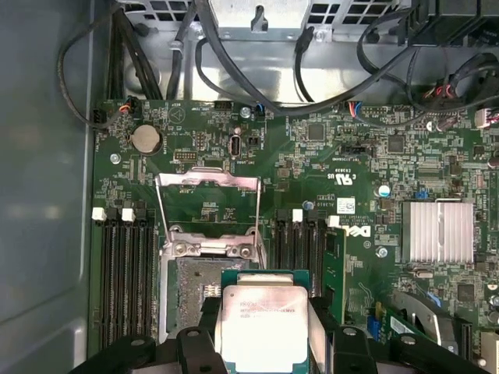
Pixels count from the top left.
- the chip distance to camera: 6.1 inches
- gripper opening for the coin battery: 0.9 inches
- the heatsink aperture needed: 1.9 inches
- range the heatsink at (x=437, y=231) to the chip at (x=263, y=326): 5.6 inches
